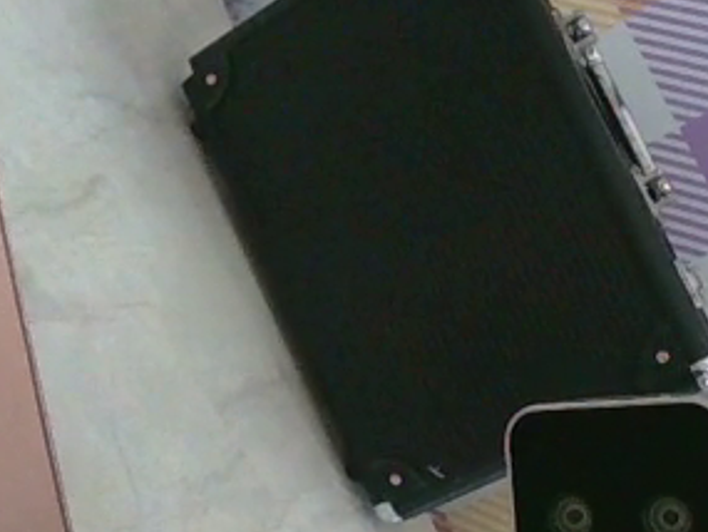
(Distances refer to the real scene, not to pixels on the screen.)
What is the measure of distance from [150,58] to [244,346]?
19.6 cm

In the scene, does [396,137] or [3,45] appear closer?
[3,45]

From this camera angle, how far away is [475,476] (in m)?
0.521

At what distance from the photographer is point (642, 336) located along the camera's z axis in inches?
19.09

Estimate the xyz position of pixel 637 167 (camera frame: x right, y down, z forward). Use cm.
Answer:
(15.0, -5.1, 52.0)

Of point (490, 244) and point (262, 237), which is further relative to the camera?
point (262, 237)

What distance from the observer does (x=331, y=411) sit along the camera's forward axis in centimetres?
55.5

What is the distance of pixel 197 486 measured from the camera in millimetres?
424

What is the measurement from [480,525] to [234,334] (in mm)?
271

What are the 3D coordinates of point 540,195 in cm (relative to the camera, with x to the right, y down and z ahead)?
(9.6, -3.6, 50.8)

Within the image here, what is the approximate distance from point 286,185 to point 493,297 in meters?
0.137

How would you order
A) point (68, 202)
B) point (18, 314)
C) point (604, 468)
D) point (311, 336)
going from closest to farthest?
point (604, 468), point (18, 314), point (68, 202), point (311, 336)

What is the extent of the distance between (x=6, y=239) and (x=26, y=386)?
0.042 m

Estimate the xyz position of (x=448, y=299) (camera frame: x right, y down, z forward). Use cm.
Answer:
(5.1, 1.9, 52.6)

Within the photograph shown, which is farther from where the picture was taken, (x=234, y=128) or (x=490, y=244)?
(x=234, y=128)

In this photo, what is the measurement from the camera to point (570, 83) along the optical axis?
1.670ft

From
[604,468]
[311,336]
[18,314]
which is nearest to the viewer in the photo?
[604,468]

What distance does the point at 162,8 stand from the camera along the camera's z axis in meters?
0.660

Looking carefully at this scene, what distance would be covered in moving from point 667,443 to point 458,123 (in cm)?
37.5

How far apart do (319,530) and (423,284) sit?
0.143m

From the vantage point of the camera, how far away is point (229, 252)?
0.567 meters

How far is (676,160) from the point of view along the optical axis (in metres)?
0.671

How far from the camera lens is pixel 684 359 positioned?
477 millimetres
